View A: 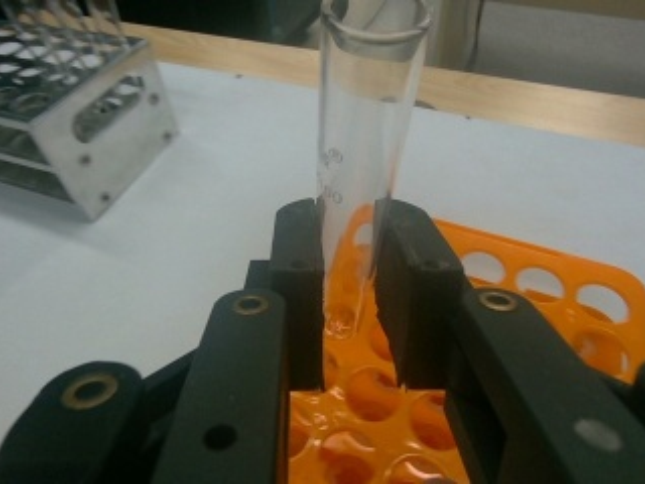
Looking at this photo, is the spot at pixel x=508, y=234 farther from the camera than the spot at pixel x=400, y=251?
yes
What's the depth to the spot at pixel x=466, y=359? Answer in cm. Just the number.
7
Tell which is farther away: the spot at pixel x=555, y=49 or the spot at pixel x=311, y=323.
spot at pixel x=555, y=49
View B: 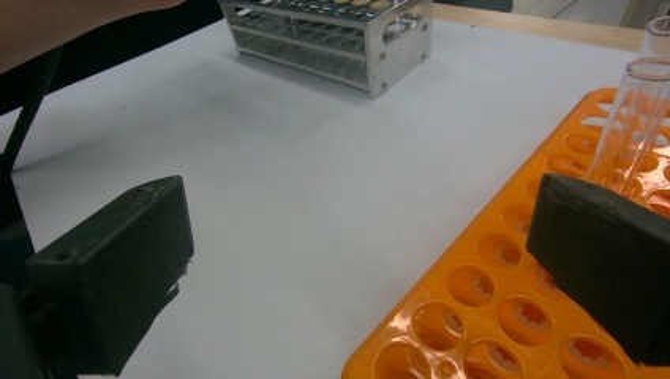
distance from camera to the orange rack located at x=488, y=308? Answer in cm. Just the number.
13
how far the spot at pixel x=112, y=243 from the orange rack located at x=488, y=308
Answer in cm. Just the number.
13
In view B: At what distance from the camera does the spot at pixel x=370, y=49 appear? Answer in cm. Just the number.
30
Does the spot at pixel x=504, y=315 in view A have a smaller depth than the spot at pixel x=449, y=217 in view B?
yes
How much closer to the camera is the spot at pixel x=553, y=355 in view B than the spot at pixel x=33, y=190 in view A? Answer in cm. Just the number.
16
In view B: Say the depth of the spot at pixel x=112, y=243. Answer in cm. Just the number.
6
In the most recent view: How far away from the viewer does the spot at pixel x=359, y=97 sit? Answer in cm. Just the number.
35
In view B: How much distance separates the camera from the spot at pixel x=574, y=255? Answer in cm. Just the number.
7
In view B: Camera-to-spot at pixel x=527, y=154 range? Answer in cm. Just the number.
25
